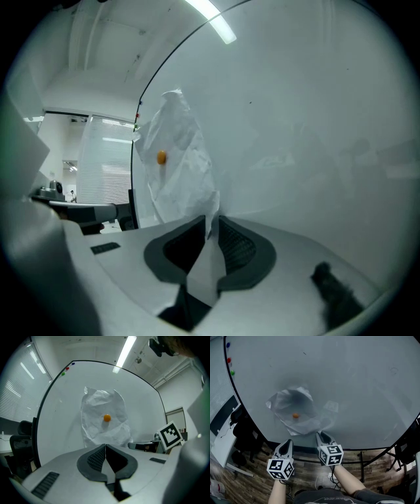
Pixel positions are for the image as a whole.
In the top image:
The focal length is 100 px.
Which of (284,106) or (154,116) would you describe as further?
(154,116)

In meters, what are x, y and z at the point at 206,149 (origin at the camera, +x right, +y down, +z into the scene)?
(-0.005, -0.021, 0.121)

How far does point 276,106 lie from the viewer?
0.243ft

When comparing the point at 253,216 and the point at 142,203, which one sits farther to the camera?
the point at 142,203

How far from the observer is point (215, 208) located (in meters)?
0.109

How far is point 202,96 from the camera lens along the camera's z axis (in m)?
0.133

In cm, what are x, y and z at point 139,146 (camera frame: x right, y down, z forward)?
(-20.5, -5.9, 24.3)

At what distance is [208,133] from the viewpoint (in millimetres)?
121

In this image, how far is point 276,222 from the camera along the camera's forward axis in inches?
2.78

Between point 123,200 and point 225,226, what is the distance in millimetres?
1727

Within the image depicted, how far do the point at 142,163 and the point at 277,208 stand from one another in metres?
0.361

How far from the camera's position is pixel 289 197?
6.7 centimetres

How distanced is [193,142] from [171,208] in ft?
0.390

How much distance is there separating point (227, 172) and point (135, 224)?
516mm

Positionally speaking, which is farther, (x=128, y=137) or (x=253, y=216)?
(x=128, y=137)

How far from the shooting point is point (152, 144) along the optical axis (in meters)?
0.222

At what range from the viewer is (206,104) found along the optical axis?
127 mm

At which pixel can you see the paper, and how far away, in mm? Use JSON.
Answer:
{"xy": [181, 164], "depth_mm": 150}

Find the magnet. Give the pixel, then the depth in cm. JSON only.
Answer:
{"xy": [161, 157], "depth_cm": 18.3}
